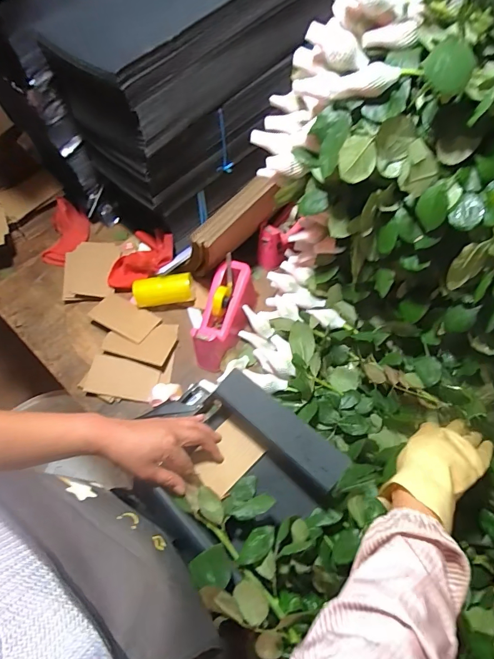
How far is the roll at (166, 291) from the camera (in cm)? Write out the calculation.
Edges: (132, 296), (193, 286)
True size: about 13.5 cm
Size in the image = sqrt((193 - 132)^2 + (296 - 286)^2) = 62 px
Focal length: about 380 px
Depth = focal length * true size / size in the image = 380 * 13.5 / 62 = 82.7 cm
